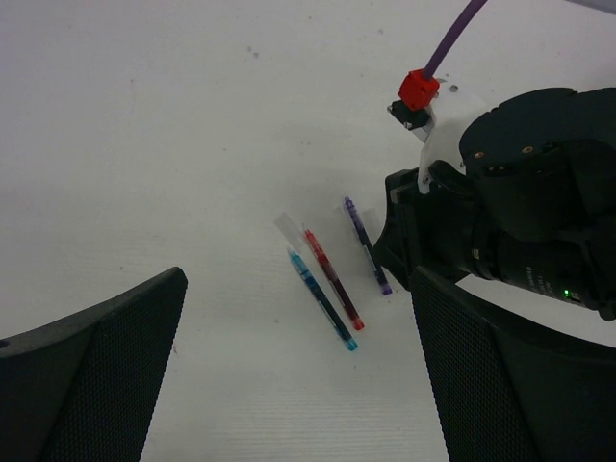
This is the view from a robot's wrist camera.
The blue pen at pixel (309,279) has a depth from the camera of 15.0 inches.
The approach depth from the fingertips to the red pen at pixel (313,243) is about 6.9 inches.
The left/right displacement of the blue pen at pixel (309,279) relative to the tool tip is 0.2 inches to the right.
